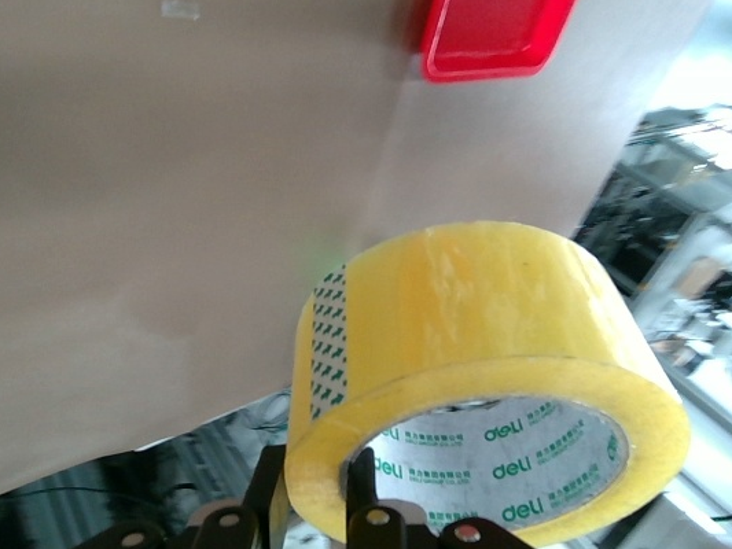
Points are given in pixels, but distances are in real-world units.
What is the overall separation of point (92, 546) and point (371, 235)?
2.423 ft

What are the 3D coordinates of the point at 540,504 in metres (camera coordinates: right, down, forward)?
(0.055, 0.073, 0.170)

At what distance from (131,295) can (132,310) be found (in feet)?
0.079

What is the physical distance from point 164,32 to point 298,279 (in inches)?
15.92

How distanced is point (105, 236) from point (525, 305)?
1.689 ft

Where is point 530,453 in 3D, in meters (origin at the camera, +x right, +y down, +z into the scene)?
(0.055, 0.060, 0.180)

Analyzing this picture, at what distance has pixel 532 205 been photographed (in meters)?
1.137

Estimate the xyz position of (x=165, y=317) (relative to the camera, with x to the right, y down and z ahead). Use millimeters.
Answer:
(-252, 54, 660)

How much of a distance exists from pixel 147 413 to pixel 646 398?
29.87 inches

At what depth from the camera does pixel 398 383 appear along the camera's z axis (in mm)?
112

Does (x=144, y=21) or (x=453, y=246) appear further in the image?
(x=144, y=21)

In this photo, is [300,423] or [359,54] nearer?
[300,423]

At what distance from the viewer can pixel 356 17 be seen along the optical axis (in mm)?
562

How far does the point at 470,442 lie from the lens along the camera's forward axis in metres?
0.193

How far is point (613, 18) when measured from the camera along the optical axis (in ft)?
2.879

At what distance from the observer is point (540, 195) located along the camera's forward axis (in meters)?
1.132

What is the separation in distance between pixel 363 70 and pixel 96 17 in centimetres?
29.4

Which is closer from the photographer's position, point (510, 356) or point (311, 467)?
point (510, 356)

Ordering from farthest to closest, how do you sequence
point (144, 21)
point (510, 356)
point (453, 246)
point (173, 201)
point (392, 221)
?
point (392, 221)
point (173, 201)
point (144, 21)
point (453, 246)
point (510, 356)

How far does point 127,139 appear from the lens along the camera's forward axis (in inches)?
19.12

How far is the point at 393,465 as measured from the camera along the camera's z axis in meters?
0.185

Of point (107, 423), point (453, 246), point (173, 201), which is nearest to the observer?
point (453, 246)

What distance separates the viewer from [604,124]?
3.636 feet
